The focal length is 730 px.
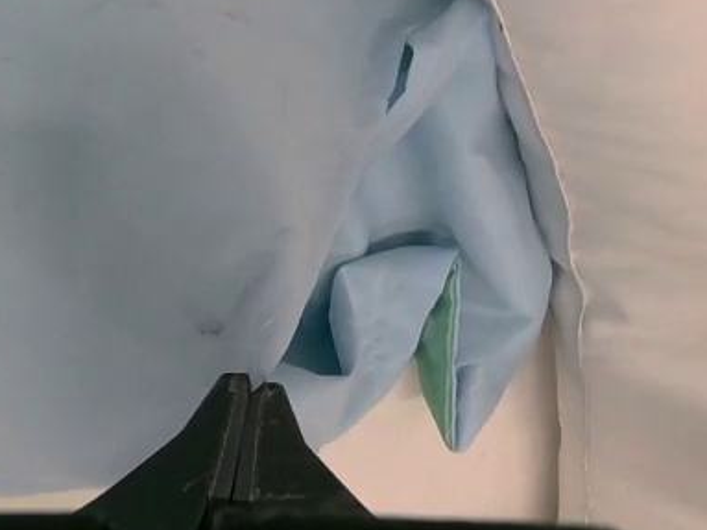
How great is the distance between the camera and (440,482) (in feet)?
1.363

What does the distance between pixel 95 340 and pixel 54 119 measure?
0.082m

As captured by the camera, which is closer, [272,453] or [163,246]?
[272,453]

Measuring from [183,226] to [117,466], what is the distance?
10.0 centimetres

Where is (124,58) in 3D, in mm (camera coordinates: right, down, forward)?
(-75, -68, 237)

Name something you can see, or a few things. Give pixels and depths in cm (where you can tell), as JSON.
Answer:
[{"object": "pillow", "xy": [700, 141]}, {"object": "pillowcase", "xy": [15, 200], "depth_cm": 23.6}]

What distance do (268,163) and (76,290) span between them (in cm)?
8.4

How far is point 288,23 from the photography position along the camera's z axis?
0.850 ft

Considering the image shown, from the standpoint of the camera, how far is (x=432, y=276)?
32.7 cm

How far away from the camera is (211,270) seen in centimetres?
27.0

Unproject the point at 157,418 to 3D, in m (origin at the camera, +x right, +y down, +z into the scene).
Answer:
(-0.077, 0.060, 0.278)

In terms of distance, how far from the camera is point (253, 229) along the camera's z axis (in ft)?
0.885

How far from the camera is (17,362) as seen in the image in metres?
0.249

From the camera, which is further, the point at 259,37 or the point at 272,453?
the point at 259,37

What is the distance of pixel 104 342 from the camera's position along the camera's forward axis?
0.866 ft

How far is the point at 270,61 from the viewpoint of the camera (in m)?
0.258

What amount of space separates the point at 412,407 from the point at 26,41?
25.6 centimetres
